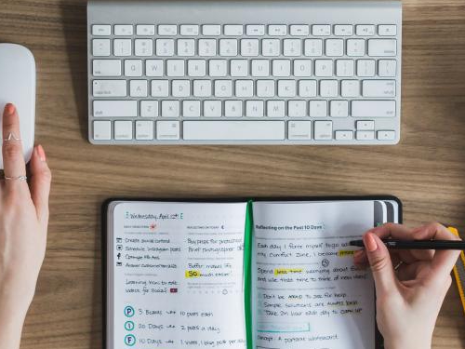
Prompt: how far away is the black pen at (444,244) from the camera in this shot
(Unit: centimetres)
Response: 80.0 centimetres.

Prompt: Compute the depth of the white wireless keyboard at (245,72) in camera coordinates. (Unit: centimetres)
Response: 84.5 centimetres.

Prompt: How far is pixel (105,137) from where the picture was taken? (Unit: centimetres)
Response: 84.1 centimetres.

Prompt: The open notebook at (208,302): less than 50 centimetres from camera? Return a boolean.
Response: False

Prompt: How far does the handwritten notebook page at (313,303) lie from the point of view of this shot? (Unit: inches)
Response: 33.6 inches.

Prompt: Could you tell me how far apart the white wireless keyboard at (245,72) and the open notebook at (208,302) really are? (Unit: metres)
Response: 0.211 metres.

